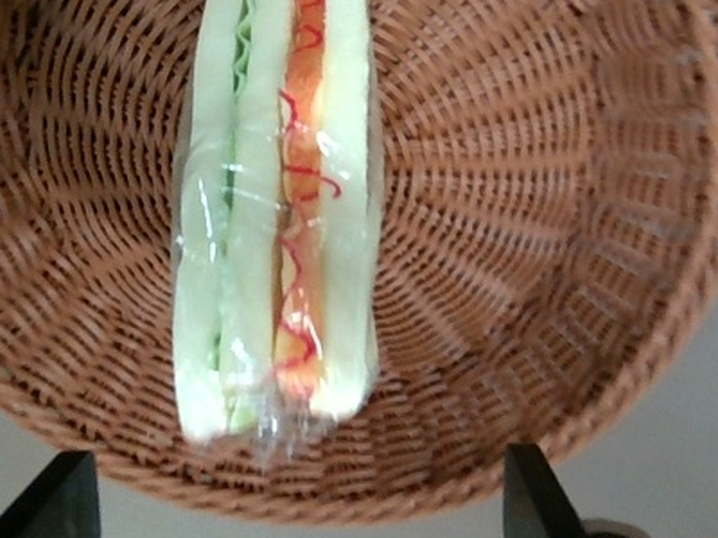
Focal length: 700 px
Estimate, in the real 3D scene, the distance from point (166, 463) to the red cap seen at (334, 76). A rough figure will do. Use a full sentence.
There isn't a red cap in this view.

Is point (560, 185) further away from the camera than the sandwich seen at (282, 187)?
Yes.

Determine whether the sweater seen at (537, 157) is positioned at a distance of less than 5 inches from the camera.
I can't spot any sweater.

